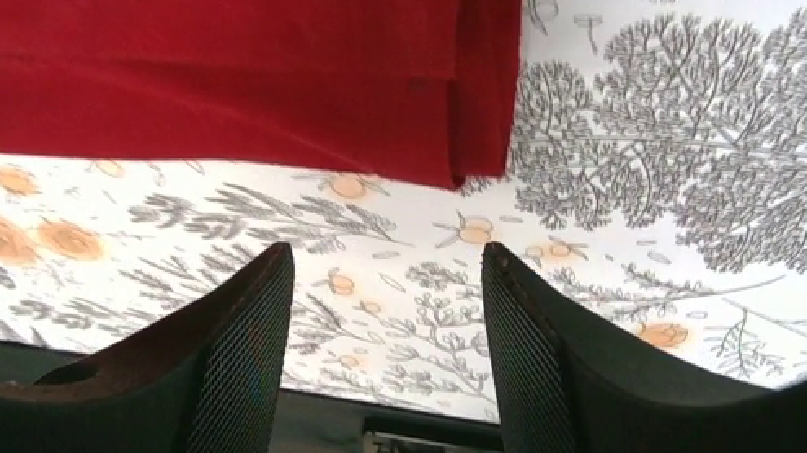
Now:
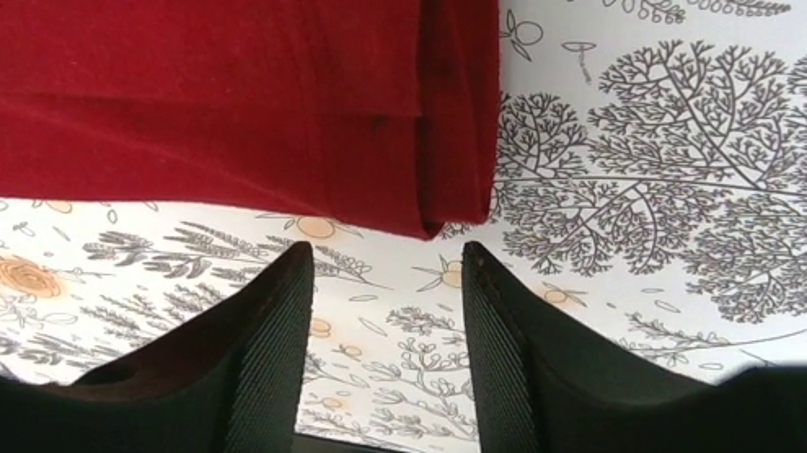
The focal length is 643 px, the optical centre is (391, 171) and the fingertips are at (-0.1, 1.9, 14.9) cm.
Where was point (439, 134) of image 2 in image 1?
[468, 97]
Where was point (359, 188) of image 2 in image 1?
[395, 143]
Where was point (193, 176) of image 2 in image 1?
[246, 135]
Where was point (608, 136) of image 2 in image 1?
[611, 101]
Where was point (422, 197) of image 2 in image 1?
[452, 152]
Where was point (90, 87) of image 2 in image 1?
[168, 53]
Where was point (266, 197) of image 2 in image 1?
[312, 154]
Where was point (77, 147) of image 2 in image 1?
[138, 110]
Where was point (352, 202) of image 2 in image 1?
[391, 157]
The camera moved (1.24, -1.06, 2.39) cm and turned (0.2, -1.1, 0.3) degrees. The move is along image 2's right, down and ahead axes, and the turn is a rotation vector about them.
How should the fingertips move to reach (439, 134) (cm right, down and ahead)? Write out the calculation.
Match in image 1: (468, 97)
Lens distortion: small
Without the rotation = (468, 97) rotated by (-0.2, 1.1, -0.3) degrees = (480, 99)
Parallax in x = 480 - 439 = 41 px
Pixels from centre = 480 - 391 = 89 px
Depth = (focal length * move right - pixels from centre * move ahead) / parallax = (643 * 1.24 - 89 * 2.39) / 41 = (797.32 - 212.71) / 41 = 584.61 / 41 = 14.3 cm
Right of the camera = (x - centre x) * depth / focal length = (439 - 391) * 14.3 / 643 = 1.1 cm
Down from the camera = (y - centre y) * depth / focal length = (134 - 171) * 14.3 / 643 = -0.8 cm
Offset = (right, down, depth) - fingertips = (1.1, -0.8, 14.3) - (-0.1, 1.9, 14.9) = (1.2, -2.7, -0.6) cm
Between the fingers? no
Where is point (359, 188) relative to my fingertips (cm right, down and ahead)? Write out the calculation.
Match in image 1: (395, 143)
Lens distortion: small
Without the rotation = (395, 143) rotated by (-0.2, 1.1, -0.3) degrees = (407, 145)
Parallax in x = 407 - 359 = 48 px
Pixels from centre = 407 - 391 = 16 px
Depth = (focal length * move right - pixels from centre * move ahead) / parallax = (643 * 1.24 - 16 * 2.39) / 48 = (797.32 - 38.24) / 48 = 759.08 / 48 = 15.8 cm
Right of the camera = (x - centre x) * depth / focal length = (359 - 391) * 15.8 / 643 = -0.8 cm
Down from the camera = (y - centre y) * depth / focal length = (188 - 171) * 15.8 / 643 = 0.4 cm
Offset = (right, down, depth) - fingertips = (-0.8, 0.4, 15.8) - (-0.1, 1.9, 14.9) = (-0.7, -1.5, 0.9) cm
Between the fingers? no
